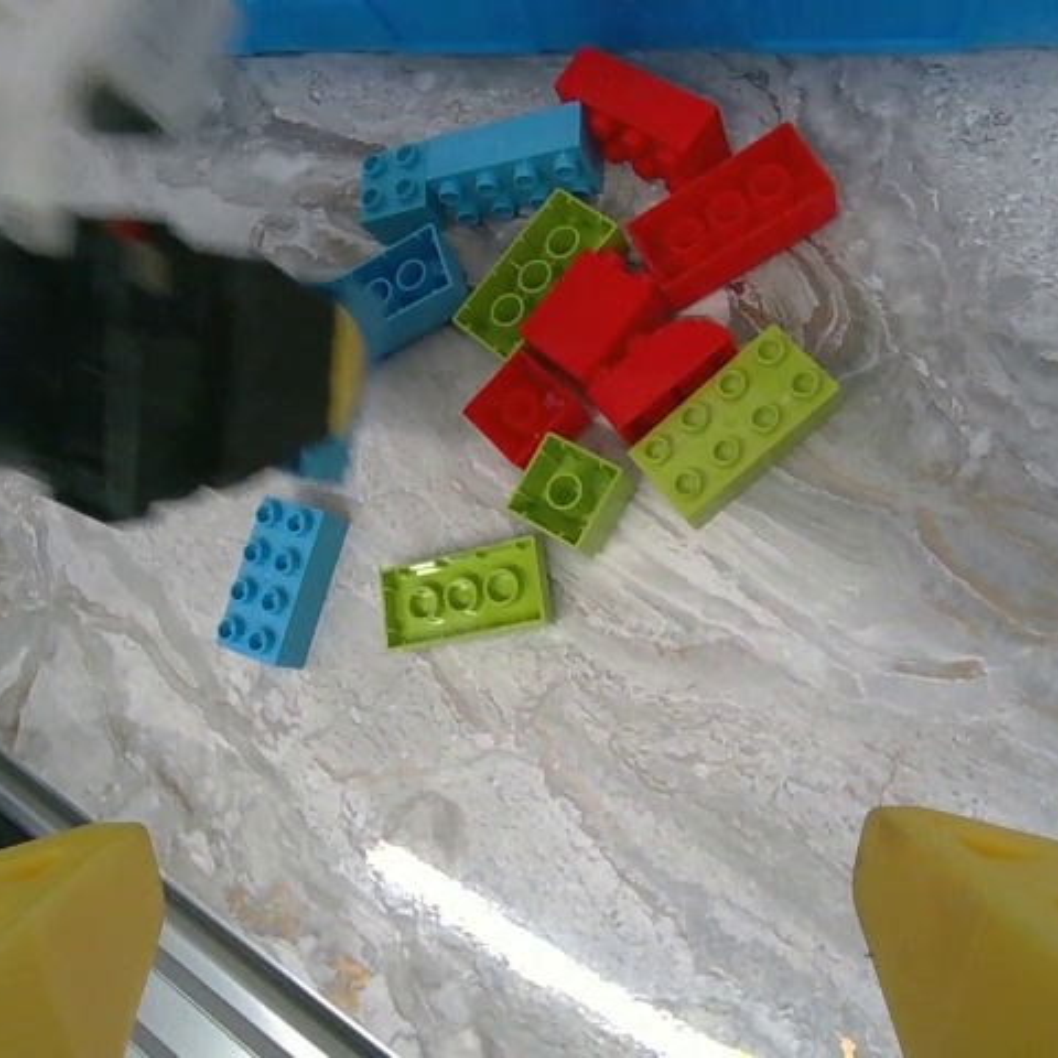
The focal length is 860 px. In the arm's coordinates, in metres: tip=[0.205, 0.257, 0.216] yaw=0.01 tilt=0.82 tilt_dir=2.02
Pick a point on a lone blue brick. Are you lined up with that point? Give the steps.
Lone blue brick: at (283, 578)
Going straight down, the gripper lands at: (769, 800)
Offset right in the image: about -0.174 m
Offset up in the image: about 0.086 m
Image right, in the arm's axes = (cos(yaw), sin(yaw)) = (cos(0.01), sin(0.01)) = (1.000, 0.010)
Image up, in the arm's axes = (-sin(yaw), cos(yaw)) = (-0.010, 1.000)
Move = offset right * image right + offset up * image up = -0.174 * (1.000, 0.010) + 0.086 * (-0.010, 1.000) = (-0.175, 0.084) m
New position = tip + move = (0.205, 0.257) + (-0.175, 0.084) = (0.030, 0.341) m
Length of the move = sqrt((-0.175)^2 + 0.084^2) = 0.194 m
Lined up (within 0.02 m)? 0.194 >= 0.02, so no
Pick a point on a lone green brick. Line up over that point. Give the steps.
Lone green brick: at (463, 594)
Going straight down, the gripper lands at: (769, 800)
Offset right in the image: about -0.100 m
Offset up in the image: about 0.075 m
Image right, in the arm's axes = (cos(yaw), sin(yaw)) = (cos(0.01), sin(0.01)) = (1.000, 0.010)
Image up, in the arm's axes = (-sin(yaw), cos(yaw)) = (-0.010, 1.000)
Move = offset right * image right + offset up * image up = -0.100 * (1.000, 0.010) + 0.075 * (-0.010, 1.000) = (-0.101, 0.074) m
New position = tip + move = (0.205, 0.257) + (-0.101, 0.074) = (0.104, 0.331) m
Length of the move = sqrt((-0.101)^2 + 0.074^2) = 0.125 m
Lined up before moving (within 0.02 m)? 0.125 >= 0.02, so no
